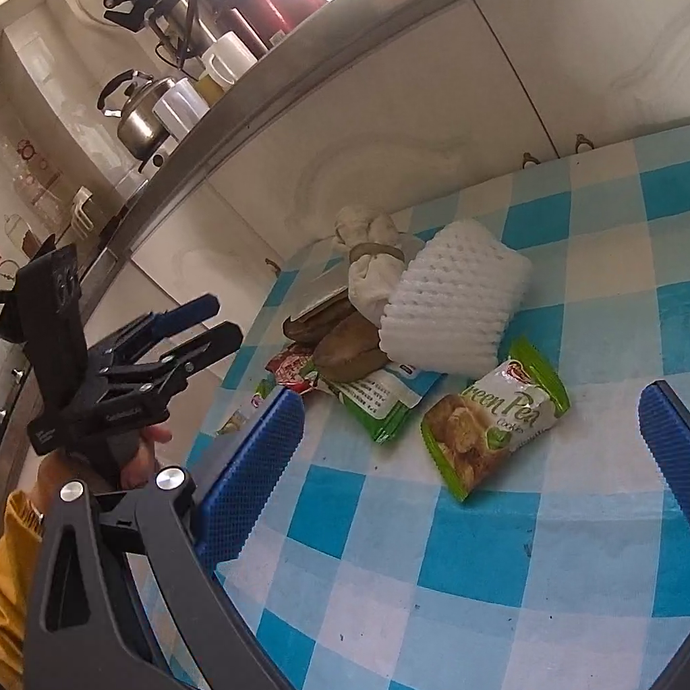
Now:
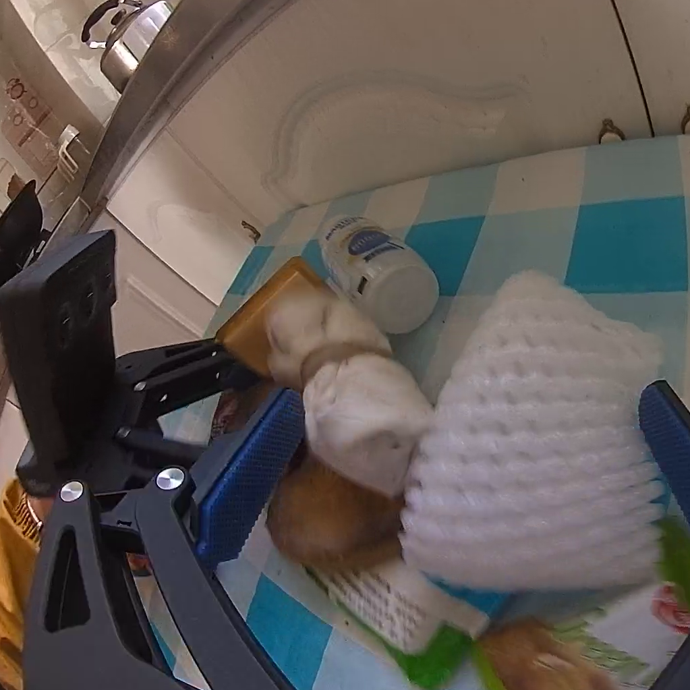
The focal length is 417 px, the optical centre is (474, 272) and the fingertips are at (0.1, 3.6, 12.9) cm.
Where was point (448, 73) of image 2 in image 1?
[421, 133]
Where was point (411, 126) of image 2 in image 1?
[399, 171]
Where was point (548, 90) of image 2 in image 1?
[485, 138]
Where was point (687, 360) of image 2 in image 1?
[567, 275]
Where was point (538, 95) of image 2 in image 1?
[480, 142]
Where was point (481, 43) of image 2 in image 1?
[441, 112]
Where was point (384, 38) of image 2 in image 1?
[377, 113]
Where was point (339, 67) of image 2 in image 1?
[347, 134]
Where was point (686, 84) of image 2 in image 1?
[572, 121]
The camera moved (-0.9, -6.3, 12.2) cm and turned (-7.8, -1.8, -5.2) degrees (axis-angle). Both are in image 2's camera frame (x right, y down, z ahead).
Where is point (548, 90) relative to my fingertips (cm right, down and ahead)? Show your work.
Same point in image 1: (485, 138)
Lens distortion: too large to triangulate
Depth by eye ≈ 22.7 cm
Right of the camera ≈ 4.3 cm
Down from the camera ≈ -10.7 cm
Offset = (right, down, depth) - fingertips = (4.3, -10.7, 22.7) - (0.1, 3.6, 12.9) = (4.2, -14.3, 9.8) cm
Between the fingers? no
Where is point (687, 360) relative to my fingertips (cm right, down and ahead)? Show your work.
Same point in image 1: (567, 275)
Lens distortion: too large to triangulate
Depth by eye ≈ 13.7 cm
Right of the camera ≈ 7.9 cm
Down from the camera ≈ 3.2 cm
Offset = (right, down, depth) - fingertips = (7.9, 3.2, 13.7) - (0.1, 3.6, 12.9) = (7.8, -0.4, 0.8) cm
Between the fingers? no
